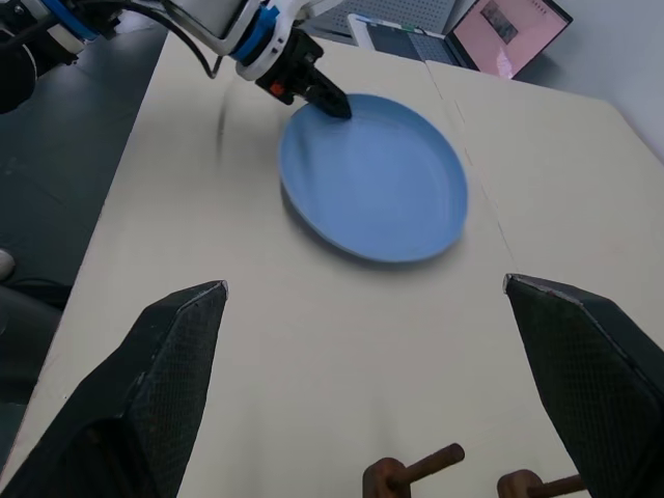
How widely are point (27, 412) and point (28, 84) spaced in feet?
0.792

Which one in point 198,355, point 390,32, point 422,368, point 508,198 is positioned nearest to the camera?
point 198,355

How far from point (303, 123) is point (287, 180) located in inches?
3.09

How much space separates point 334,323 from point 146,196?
19.2 centimetres

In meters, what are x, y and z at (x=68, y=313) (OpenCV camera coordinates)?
(-0.175, 0.041, 0.277)

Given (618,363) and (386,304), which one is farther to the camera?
(386,304)

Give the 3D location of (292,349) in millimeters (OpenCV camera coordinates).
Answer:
(-26, 70, 302)

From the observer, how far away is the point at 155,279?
0.307m

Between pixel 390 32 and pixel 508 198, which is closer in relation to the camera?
pixel 508 198

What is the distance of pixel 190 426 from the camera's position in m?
0.079

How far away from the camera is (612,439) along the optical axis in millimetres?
67

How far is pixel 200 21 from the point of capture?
12.05 inches

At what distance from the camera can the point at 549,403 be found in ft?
0.281

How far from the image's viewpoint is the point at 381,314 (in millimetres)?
341

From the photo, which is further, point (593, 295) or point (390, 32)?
point (390, 32)

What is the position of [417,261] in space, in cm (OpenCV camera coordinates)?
(8.4, 0.9, 38.7)

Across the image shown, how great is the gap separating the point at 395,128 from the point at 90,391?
1.477 ft

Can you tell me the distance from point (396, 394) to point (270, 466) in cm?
10.2

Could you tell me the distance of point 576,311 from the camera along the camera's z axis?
0.245 ft

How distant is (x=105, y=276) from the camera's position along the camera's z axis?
298 mm

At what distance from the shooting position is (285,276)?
33.9cm

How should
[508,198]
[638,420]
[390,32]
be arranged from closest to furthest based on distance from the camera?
[638,420] → [508,198] → [390,32]

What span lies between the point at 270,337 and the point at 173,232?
0.119m
